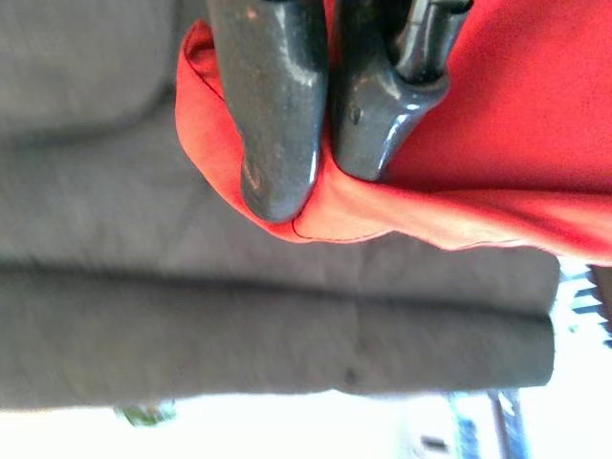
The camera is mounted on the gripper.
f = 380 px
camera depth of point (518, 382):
0.94 meters
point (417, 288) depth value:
0.89 meters
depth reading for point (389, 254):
0.87 meters
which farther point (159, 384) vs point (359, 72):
point (159, 384)
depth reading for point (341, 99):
0.06 meters
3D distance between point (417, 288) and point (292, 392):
0.37 meters
